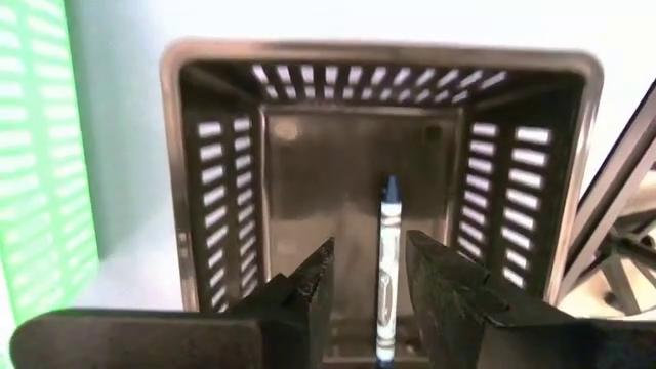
- What's the distance to the blue crayon at (387, 257) from the camera position?
- about 5.6 inches
- Which is closer to the camera if you compare the black basket at (215, 206) and the surface at (399, 204)?
- the black basket at (215, 206)
- Range to the surface at (321, 21)?
- about 5.2 inches
